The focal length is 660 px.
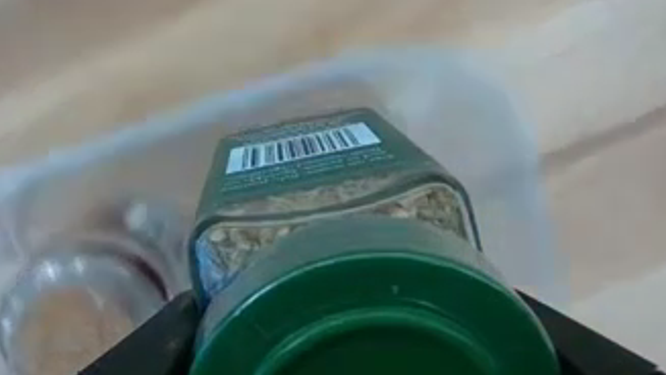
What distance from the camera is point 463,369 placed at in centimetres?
7.3

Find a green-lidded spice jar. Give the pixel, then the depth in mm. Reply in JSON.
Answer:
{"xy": [363, 318], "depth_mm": 71}

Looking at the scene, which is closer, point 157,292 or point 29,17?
point 157,292

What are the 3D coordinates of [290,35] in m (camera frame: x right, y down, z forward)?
(-0.012, -0.042, 0.185)

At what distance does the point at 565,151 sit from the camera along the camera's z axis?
0.664 ft

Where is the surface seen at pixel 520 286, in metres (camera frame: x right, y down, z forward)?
(0.059, 0.031, 0.213)

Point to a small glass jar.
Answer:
(66,308)

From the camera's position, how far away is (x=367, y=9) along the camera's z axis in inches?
7.30

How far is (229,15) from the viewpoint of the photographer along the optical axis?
0.182m

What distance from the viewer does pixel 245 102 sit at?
18.9cm

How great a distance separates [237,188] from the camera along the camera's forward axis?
0.111 meters

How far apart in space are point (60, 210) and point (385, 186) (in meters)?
0.127

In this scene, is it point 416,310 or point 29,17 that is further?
point 29,17

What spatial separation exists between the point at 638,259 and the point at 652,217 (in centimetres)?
1.4

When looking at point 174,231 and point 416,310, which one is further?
point 174,231

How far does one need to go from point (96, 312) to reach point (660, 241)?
0.171 meters

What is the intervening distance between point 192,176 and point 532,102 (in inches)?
4.01

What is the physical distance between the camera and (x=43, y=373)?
0.140m

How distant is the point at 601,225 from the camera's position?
0.210 metres
